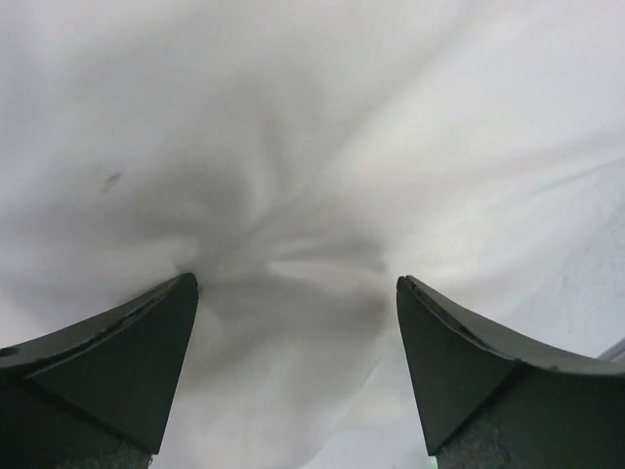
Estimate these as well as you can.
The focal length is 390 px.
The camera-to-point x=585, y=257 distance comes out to 29.9cm.
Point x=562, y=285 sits 30.3cm from the camera.
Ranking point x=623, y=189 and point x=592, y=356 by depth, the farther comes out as point x=592, y=356.
